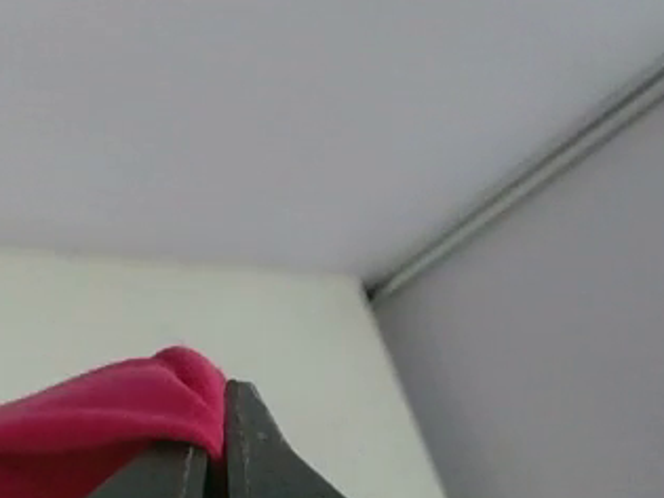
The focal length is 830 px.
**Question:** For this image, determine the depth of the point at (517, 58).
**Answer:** 77.1cm or so.

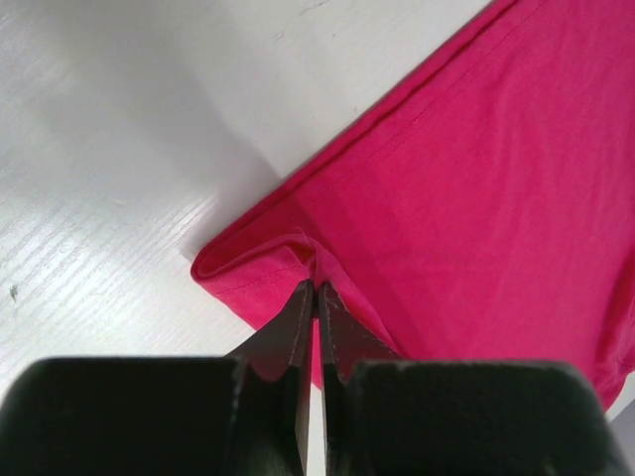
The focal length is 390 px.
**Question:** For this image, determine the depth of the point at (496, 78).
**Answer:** 22.5cm or so.

